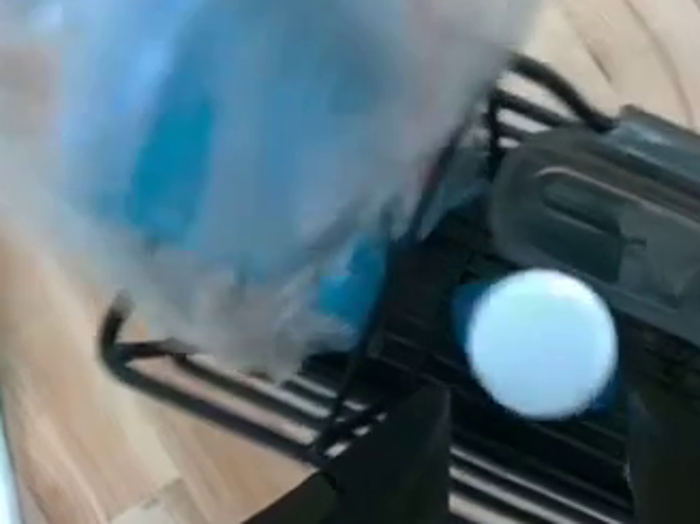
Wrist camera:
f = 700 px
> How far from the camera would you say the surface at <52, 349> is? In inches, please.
Its depth is about 9 inches.
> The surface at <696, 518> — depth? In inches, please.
Estimated at 3 inches.
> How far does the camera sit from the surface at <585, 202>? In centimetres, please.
Roughly 11 centimetres.
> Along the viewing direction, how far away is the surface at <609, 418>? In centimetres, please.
It's 17 centimetres away.
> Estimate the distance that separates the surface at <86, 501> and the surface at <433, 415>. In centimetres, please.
Roughly 17 centimetres in a straight line.
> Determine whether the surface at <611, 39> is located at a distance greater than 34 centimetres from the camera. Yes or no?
no
